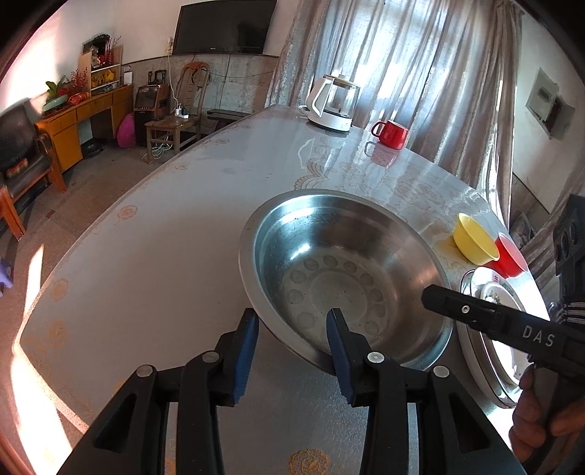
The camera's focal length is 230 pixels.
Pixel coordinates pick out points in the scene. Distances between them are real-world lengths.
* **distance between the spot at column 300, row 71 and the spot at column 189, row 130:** 114 centimetres
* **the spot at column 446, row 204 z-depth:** 44 centimetres
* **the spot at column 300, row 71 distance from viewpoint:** 134 centimetres
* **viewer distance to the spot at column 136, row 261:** 17 centimetres
